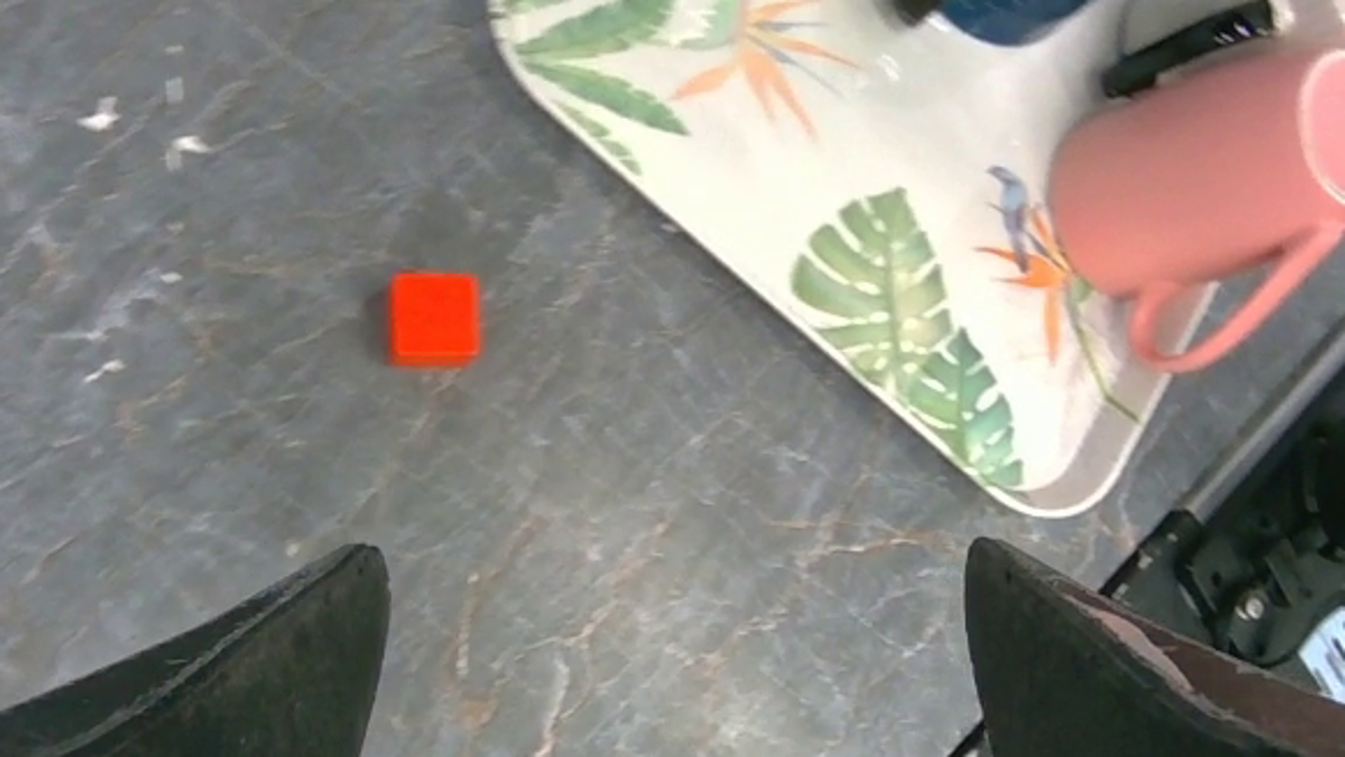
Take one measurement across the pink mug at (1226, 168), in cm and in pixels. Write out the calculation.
Physical size ~ 9.0 cm
Endpoints: (1164, 85), (1305, 275)
Apparent size = sqrt((1305 - 1164)**2 + (275 - 85)**2) = 237 px
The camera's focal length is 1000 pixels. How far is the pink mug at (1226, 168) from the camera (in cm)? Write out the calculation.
Distance = focal length * physical size / apparent size = 1000 * 9.0 / 237 = 38.0 cm
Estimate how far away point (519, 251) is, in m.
0.342
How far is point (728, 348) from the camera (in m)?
0.367
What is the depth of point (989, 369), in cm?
40.3
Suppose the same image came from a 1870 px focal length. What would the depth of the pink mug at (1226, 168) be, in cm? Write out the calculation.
Distance = focal length * physical size / apparent size = 1870 * 9.0 / 237 = 71.0 cm
